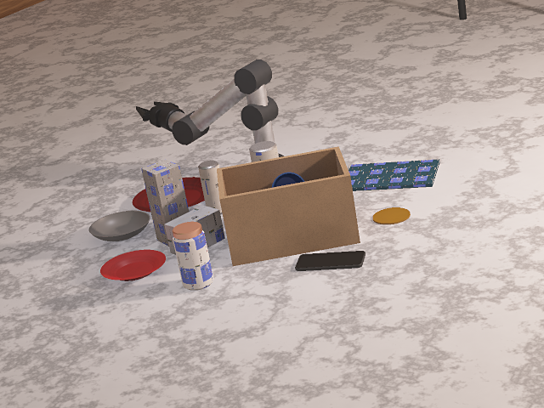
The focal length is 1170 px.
- lens-to-book at x=393, y=175 distance: 303 cm
- farther one between the spot at x=264, y=386 and the phone at x=330, y=261: the phone at x=330, y=261
- the phone at x=330, y=261 ↔ the can at x=210, y=184 distance: 48 cm
- the box at x=164, y=195 depth (from camera): 282 cm
- viewer distance to the spot at x=490, y=127: 326 cm
